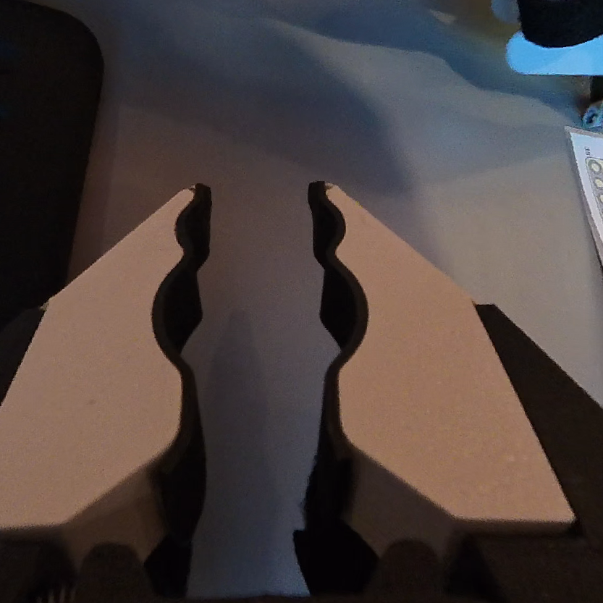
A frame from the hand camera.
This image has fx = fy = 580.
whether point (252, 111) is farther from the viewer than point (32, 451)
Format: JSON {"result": true}
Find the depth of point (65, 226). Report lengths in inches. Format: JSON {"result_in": 6.2}
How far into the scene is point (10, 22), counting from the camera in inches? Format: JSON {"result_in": 6.4}
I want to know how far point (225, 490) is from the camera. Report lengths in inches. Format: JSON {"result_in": 6.7}
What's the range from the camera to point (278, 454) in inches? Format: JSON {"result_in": 7.0}
